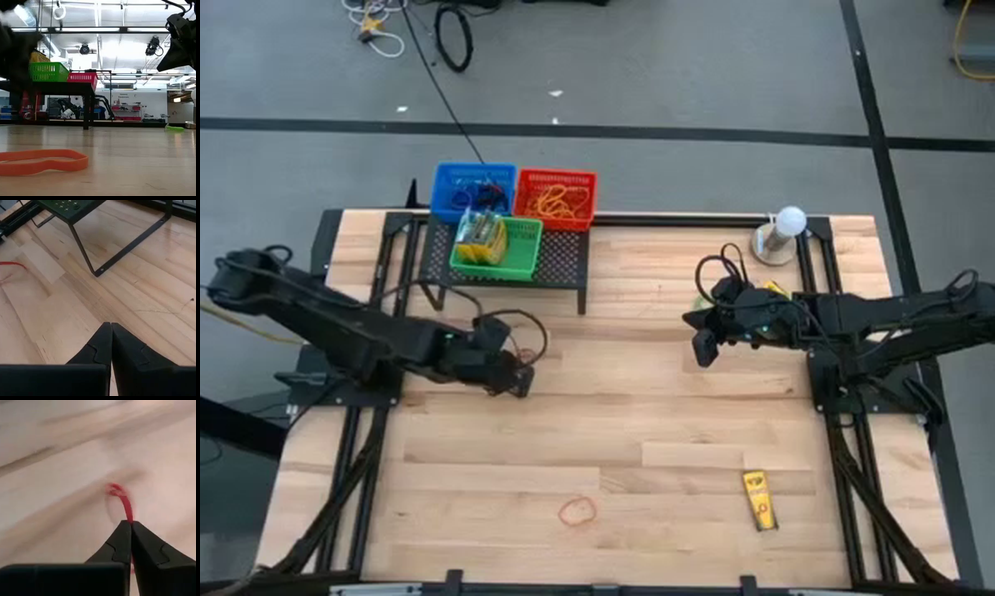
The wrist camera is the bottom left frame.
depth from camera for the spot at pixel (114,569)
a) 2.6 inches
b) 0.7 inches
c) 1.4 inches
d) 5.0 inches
c) 1.4 inches
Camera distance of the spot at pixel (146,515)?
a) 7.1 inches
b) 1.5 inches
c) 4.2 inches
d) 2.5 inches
a) 7.1 inches
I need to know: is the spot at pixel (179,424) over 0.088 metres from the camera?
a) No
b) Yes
b) Yes
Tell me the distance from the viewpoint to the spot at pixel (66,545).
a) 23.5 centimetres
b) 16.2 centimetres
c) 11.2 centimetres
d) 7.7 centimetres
b) 16.2 centimetres
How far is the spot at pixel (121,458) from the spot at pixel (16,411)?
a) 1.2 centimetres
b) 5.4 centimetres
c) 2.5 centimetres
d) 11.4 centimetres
d) 11.4 centimetres
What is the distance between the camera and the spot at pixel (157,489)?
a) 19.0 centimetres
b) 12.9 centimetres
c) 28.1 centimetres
a) 19.0 centimetres
